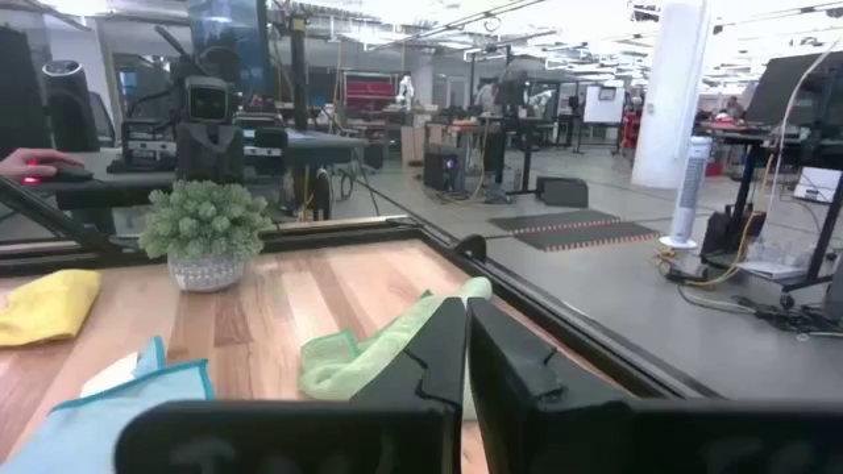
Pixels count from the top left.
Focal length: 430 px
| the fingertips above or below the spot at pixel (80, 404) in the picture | above |
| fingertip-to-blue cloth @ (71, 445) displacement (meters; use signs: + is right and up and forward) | (-0.267, -0.194, +0.140) |
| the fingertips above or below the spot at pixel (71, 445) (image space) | above |
